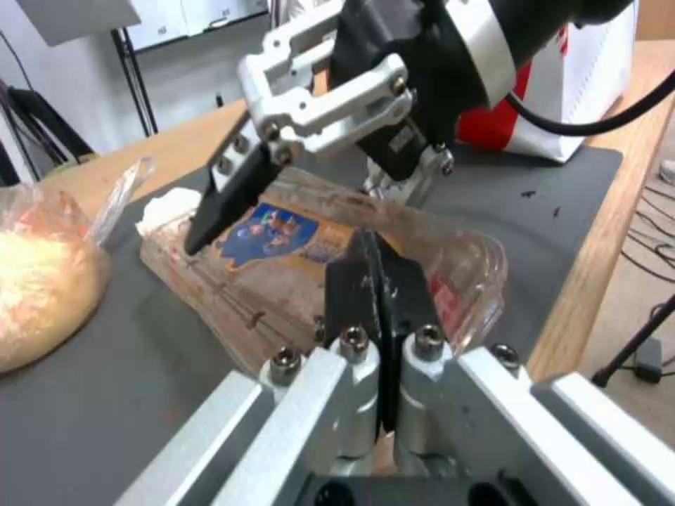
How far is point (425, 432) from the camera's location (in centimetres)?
9.5

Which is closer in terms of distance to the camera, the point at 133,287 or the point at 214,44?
the point at 133,287

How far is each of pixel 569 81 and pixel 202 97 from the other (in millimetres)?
3049

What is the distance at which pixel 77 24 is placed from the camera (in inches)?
54.96

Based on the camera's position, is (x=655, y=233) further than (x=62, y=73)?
No

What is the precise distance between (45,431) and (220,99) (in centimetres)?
313.3

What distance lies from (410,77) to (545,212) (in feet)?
0.530

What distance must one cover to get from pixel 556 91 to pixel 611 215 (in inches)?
3.09

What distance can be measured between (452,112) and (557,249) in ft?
0.379

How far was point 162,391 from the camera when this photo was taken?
174 millimetres

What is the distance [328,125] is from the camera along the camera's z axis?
0.358ft

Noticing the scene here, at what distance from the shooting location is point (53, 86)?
84.57 inches

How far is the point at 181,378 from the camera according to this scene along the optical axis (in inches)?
7.05

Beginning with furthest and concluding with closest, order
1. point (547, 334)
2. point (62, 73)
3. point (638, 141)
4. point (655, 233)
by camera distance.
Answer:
point (62, 73)
point (655, 233)
point (638, 141)
point (547, 334)

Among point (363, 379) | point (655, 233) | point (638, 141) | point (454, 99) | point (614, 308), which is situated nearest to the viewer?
point (363, 379)

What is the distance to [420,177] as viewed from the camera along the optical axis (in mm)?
161

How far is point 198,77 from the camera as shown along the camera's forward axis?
2799 millimetres

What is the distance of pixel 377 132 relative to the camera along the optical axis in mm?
142

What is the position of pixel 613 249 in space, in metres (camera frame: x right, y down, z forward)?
(0.168, -0.002, 0.205)

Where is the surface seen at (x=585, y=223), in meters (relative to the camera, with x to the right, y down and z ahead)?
(0.162, -0.015, 0.220)

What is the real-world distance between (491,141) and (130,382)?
298 millimetres

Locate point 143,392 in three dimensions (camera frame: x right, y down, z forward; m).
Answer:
(-0.100, 0.054, 0.176)

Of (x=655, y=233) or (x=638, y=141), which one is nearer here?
(x=638, y=141)
